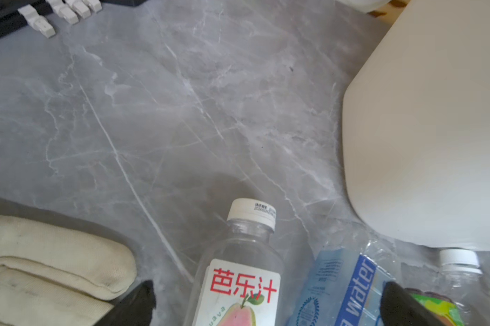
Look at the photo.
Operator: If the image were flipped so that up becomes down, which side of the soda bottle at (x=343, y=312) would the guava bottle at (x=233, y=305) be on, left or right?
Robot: Left
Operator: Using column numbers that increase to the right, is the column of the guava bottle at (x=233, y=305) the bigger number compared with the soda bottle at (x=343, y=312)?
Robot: No
